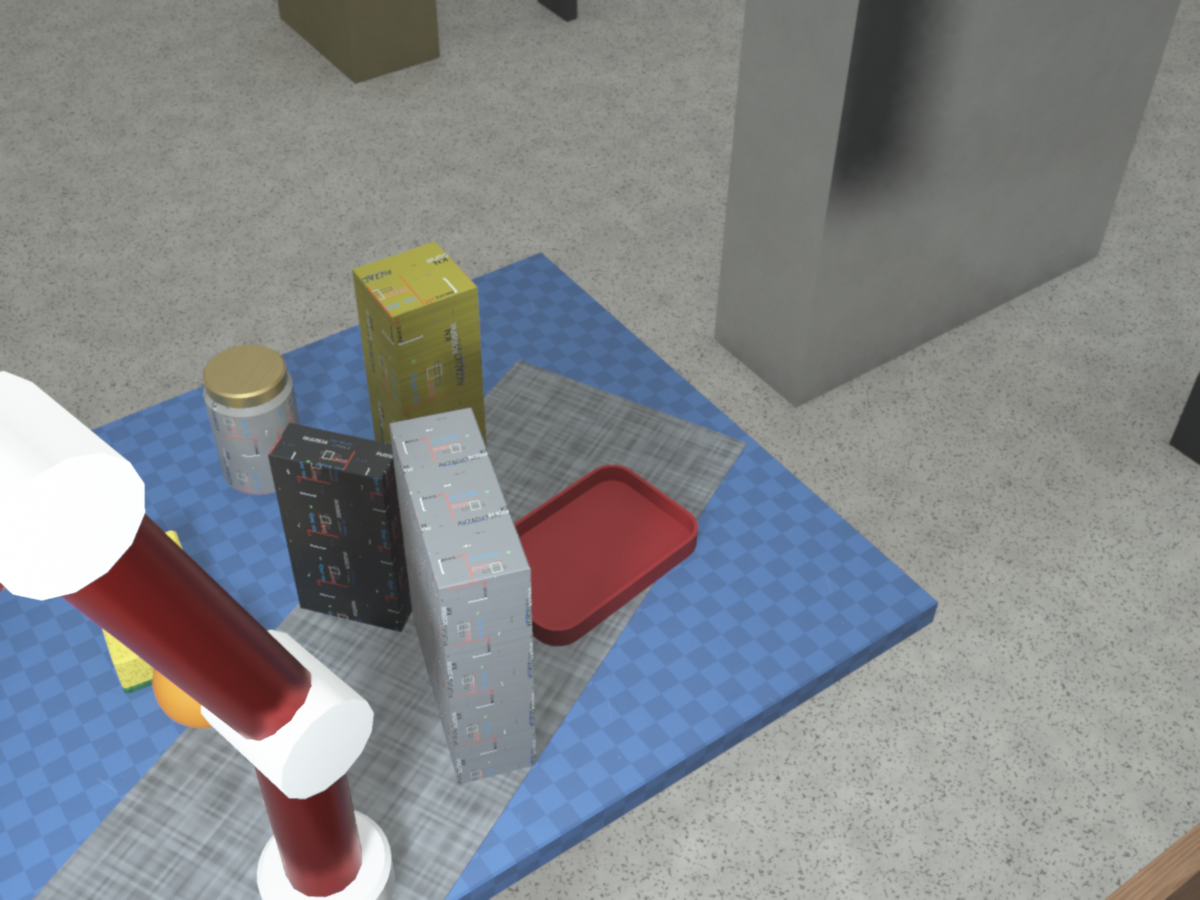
Question: Which object lies further away from the lens, pixel (1014, 755) or the box at (342, 525)?
Answer: It would be pixel (1014, 755).

Question: How far does the camera sit from the jar at (248, 412)?
Answer: It's 110.3 cm away.

Question: Camera-to-pixel (507, 261) range?
Answer: Estimated at 270.5 cm.

Question: What's the distance from my viewpoint to pixel (118, 522)?
Answer: I'd estimate 55.1 cm.

Question: How far off is the jar at (248, 412) from the box at (342, 525)?
Answer: About 16.8 cm apart.

Question: From pixel (225, 358), how far is pixel (430, 597)?
Answer: My estimate is 35.4 cm.

Question: Please estimate how far pixel (871, 122) lies from pixel (118, 522).
Answer: The distance is about 170.0 cm.

